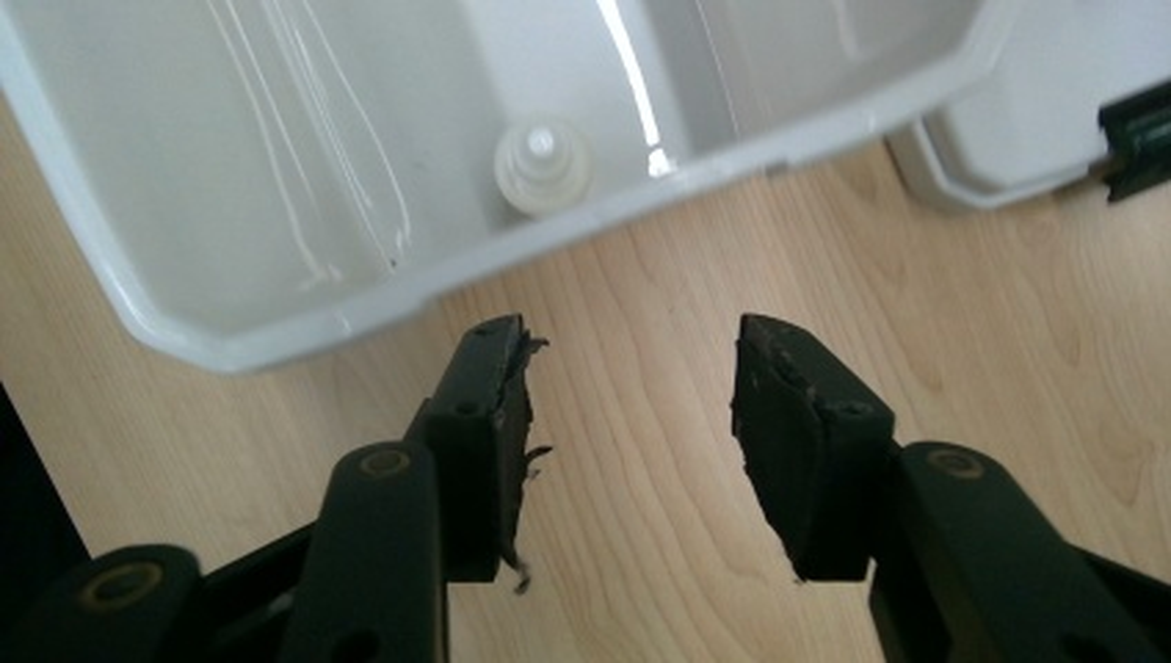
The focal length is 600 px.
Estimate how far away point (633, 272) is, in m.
0.235
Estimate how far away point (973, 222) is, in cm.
23.7
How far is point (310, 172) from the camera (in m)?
0.226
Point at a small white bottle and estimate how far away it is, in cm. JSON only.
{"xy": [548, 186], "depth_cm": 19.3}
